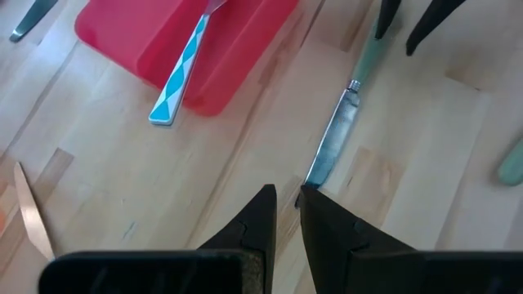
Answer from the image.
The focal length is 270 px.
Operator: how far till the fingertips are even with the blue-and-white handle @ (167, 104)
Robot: 75mm in the pointing direction.
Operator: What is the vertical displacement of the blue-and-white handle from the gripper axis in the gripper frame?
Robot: 24mm up relative to the gripper axis.
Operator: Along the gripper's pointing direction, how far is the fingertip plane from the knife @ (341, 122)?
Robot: 137mm ahead.
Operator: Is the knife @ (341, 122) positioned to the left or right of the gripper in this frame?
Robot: I'd say right.
